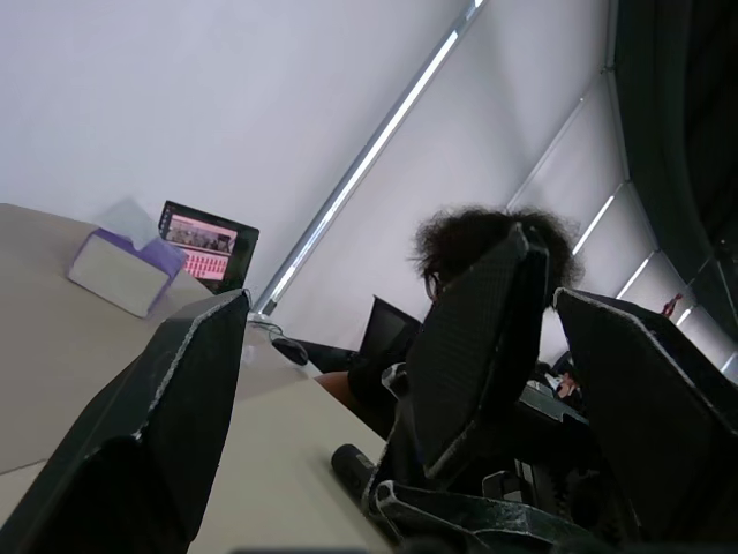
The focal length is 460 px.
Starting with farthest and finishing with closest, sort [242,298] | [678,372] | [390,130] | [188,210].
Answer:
[390,130]
[188,210]
[242,298]
[678,372]

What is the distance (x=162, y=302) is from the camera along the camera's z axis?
0.613 meters

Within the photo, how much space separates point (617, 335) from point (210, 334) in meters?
0.070

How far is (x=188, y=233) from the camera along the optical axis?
0.864 metres

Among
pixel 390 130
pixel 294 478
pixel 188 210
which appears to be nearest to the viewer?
pixel 294 478

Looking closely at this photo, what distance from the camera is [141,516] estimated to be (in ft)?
0.205

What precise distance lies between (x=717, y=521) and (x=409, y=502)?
53mm

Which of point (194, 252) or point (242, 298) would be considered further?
point (194, 252)

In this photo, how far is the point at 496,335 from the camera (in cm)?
8.7

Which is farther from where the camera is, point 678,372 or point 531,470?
point 531,470

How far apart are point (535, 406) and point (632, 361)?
4.6 centimetres

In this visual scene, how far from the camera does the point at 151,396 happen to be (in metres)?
0.062

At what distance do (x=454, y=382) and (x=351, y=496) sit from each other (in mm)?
446

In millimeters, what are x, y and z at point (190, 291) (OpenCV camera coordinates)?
(-278, 26, 711)

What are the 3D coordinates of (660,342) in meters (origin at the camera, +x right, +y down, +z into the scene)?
(0.045, 0.010, 0.070)

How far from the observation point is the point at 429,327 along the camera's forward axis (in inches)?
4.42

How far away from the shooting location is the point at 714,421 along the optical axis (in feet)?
0.195

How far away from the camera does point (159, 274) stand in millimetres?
526

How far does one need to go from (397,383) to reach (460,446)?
0.040 meters

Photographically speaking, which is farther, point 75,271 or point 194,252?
point 194,252

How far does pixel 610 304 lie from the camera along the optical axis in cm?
8.2

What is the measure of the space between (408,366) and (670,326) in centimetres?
5.7

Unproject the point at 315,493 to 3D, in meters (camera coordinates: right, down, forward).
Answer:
(-0.053, 0.216, 0.450)
